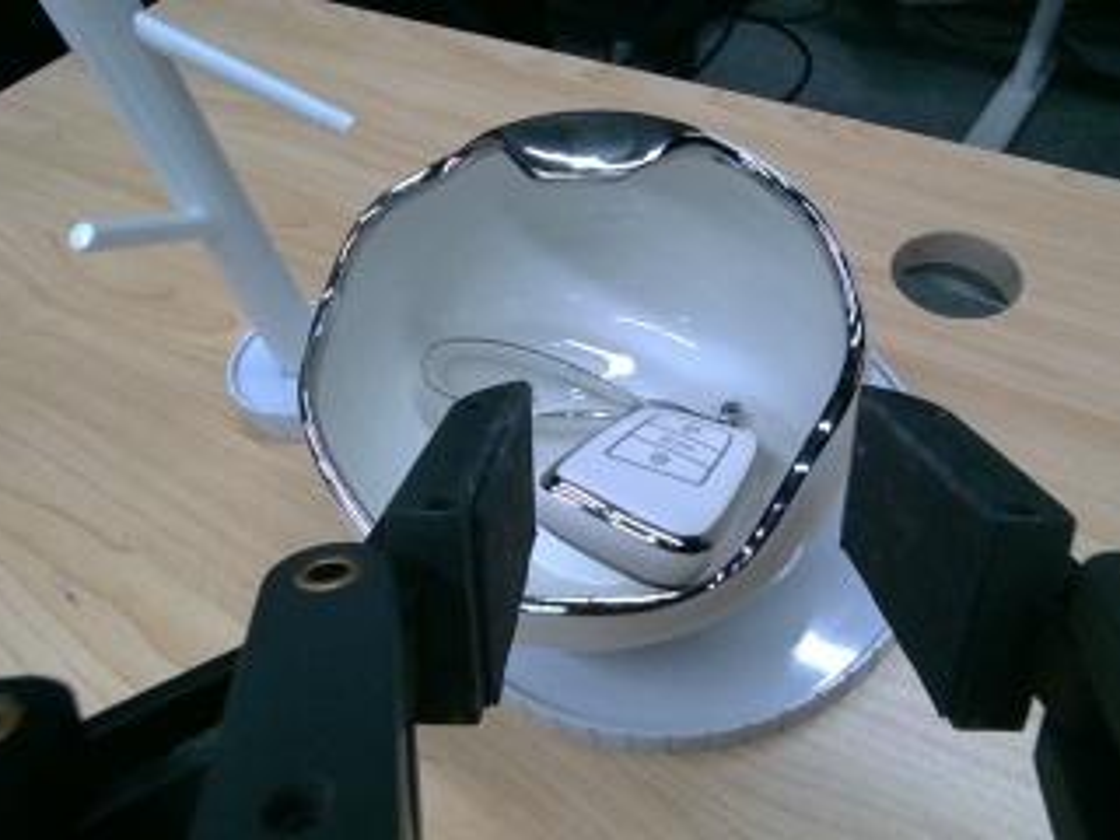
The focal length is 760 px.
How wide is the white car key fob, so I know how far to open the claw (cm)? approx. 3.7 centimeters
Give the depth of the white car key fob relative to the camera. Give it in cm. approx. 16.3 centimeters
